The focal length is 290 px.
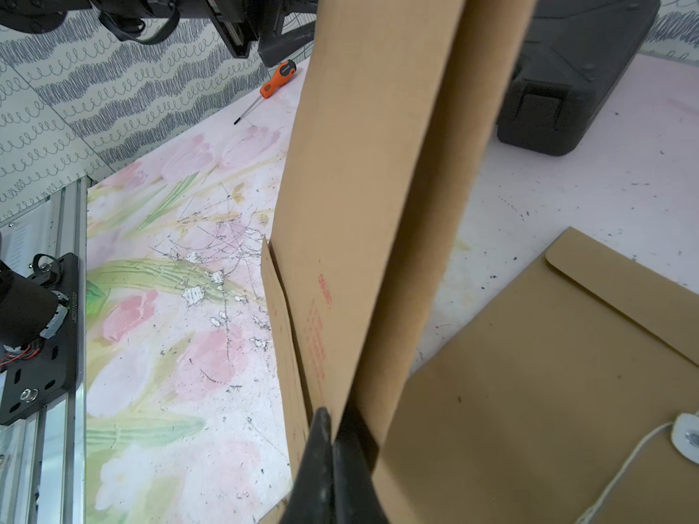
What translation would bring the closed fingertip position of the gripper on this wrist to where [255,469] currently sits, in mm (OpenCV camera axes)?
(-62, 91, 115)

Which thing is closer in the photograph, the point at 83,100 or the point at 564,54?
the point at 564,54

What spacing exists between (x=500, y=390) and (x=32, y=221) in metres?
0.692

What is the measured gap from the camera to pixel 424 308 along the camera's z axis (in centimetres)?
7.1

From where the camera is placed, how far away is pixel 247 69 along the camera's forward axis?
55.5cm

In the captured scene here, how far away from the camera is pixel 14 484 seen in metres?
0.234

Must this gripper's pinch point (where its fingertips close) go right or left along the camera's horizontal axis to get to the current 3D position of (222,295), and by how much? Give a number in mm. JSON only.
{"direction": "left", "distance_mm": 128}

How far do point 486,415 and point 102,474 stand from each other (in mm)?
301

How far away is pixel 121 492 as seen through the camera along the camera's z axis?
218 millimetres

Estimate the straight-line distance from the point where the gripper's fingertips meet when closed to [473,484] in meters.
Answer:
0.141

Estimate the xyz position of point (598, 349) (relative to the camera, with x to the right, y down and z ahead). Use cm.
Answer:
(16.6, 5.4, 21.2)

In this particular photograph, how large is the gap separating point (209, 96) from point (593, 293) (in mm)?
635

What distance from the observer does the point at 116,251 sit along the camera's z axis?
374mm

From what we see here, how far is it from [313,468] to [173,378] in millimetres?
252

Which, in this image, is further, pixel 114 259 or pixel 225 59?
pixel 225 59

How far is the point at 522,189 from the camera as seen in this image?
29.8cm

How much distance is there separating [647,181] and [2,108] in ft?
2.639

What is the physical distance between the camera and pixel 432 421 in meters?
0.206

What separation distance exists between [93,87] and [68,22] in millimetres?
80

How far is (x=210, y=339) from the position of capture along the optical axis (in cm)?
27.5

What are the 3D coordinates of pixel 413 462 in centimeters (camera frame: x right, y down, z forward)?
(4.0, 12.0, 19.5)

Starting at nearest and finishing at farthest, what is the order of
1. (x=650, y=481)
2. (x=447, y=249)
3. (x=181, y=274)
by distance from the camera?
1. (x=447, y=249)
2. (x=650, y=481)
3. (x=181, y=274)

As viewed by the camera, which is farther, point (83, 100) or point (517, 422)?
point (83, 100)

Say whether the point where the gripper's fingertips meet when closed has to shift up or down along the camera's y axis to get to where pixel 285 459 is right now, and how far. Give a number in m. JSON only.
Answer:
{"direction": "down", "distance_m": 0.084}

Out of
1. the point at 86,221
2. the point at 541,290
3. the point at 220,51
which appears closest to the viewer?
the point at 541,290

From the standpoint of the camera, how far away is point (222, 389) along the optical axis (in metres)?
0.247

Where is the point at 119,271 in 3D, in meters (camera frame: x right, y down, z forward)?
(-0.293, 0.011, 0.352)
